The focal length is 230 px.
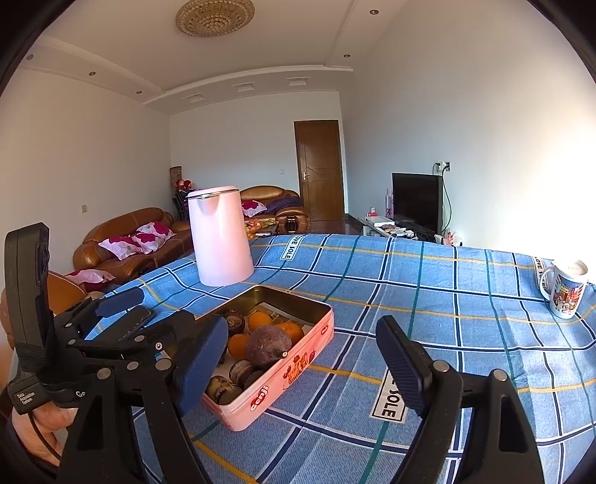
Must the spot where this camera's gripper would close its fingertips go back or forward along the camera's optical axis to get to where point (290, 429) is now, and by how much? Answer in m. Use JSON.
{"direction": "forward", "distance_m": 0.044}

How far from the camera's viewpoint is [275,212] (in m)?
3.595

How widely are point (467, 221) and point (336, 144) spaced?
348.0 cm

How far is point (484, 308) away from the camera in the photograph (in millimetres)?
298

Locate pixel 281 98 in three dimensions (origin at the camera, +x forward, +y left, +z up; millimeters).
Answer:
(3652, 376, 3048)

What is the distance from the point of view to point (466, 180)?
3.989ft

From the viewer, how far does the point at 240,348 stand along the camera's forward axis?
0.262 m

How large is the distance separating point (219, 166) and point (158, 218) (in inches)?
63.59

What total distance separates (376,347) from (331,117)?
15.249ft

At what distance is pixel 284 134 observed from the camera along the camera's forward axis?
12.853 ft

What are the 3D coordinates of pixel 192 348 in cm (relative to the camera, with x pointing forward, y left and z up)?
(8.2, 4.5, -3.8)

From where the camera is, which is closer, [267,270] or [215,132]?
[267,270]

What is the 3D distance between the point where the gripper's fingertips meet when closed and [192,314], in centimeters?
8.1

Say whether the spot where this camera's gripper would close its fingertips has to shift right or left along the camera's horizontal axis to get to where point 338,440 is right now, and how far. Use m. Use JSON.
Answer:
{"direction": "right", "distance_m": 0.033}

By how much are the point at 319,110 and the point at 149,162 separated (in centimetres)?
330.2

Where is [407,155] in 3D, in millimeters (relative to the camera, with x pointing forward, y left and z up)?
(1944, -1063, 1008)

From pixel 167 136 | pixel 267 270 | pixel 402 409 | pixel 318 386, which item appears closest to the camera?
pixel 402 409

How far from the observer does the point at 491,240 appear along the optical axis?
105.9 centimetres

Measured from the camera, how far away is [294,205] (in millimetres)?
3706

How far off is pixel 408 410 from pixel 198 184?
4657mm

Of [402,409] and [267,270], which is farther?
[267,270]

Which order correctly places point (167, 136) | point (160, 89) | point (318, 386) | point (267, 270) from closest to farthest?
point (318, 386)
point (267, 270)
point (160, 89)
point (167, 136)

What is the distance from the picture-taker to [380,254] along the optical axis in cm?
47.5

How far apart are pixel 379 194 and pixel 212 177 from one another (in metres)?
3.073

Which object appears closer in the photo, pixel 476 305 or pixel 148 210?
pixel 476 305

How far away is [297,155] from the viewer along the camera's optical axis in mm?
4125

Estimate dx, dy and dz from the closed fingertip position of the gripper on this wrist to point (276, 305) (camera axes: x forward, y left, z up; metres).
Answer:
(0.245, 0.041, -0.045)
